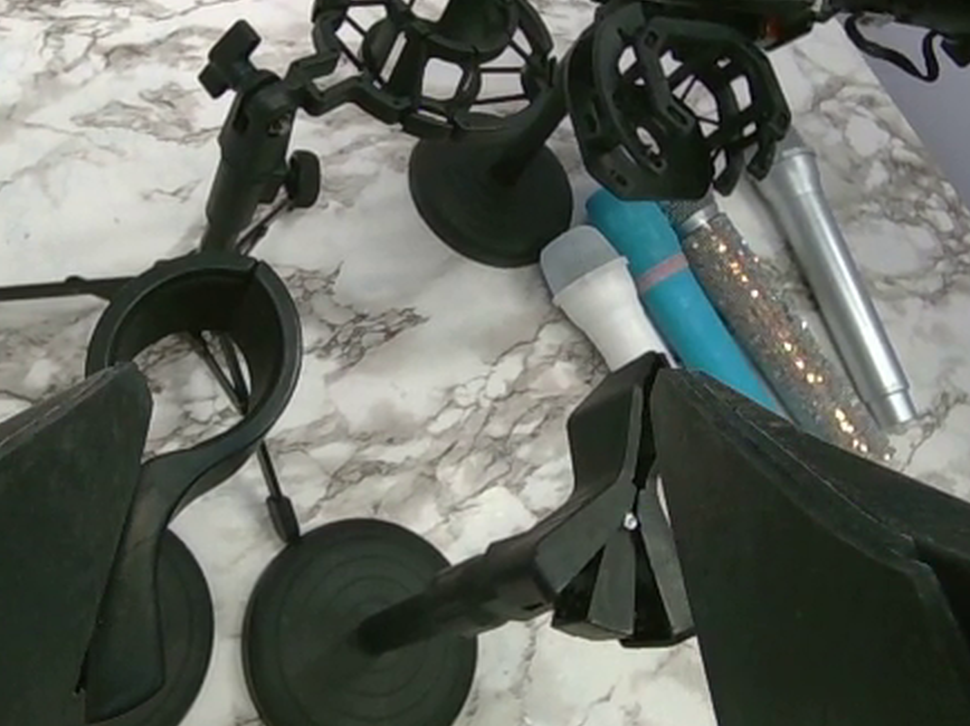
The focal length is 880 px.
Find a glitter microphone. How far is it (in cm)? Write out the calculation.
Pixel: (740, 289)
Endpoints: (748, 351), (796, 317)
Size in the image = √((796 - 748)² + (351 - 317)²) = 59 px
True size ≈ 3.9 cm
Depth = focal length × true size / size in the image = 880 × 3.9 / 59 = 58.2 cm
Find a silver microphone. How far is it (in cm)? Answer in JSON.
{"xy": [790, 188], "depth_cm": 63.9}
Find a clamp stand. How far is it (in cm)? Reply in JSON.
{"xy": [363, 624], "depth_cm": 38.9}
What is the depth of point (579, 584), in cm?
22.0
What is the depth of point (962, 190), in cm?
80.1
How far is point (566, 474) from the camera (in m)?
0.489
